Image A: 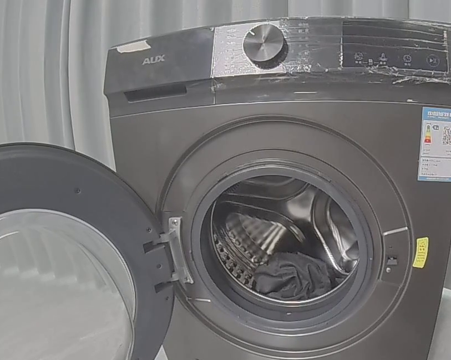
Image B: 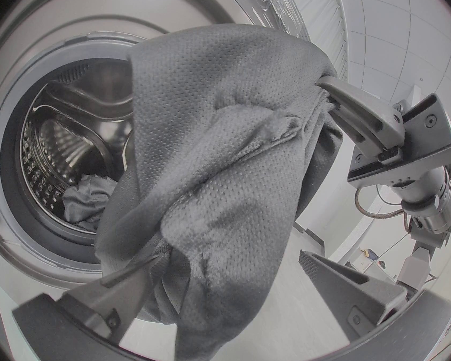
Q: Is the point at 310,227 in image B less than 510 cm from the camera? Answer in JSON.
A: {"answer": true}
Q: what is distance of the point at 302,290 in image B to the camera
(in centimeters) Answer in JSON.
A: {"answer_cm": 79.9}
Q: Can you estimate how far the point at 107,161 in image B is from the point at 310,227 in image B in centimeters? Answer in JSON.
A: {"answer_cm": 274.1}
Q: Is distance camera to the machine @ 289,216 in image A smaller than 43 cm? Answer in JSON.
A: {"answer": false}
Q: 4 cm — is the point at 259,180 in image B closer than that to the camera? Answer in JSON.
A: {"answer": false}
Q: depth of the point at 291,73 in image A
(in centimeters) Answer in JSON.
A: {"answer_cm": 39.4}
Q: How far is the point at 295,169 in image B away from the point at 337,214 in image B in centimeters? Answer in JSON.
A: {"answer_cm": 276.1}
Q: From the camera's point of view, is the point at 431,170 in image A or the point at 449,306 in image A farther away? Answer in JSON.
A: {"answer": "point at 449,306 in image A"}
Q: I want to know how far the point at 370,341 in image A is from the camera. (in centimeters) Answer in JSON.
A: {"answer_cm": 43.9}
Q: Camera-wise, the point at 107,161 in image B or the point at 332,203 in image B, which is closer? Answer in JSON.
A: {"answer": "point at 107,161 in image B"}
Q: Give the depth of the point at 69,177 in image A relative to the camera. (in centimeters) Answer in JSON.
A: {"answer_cm": 42.0}
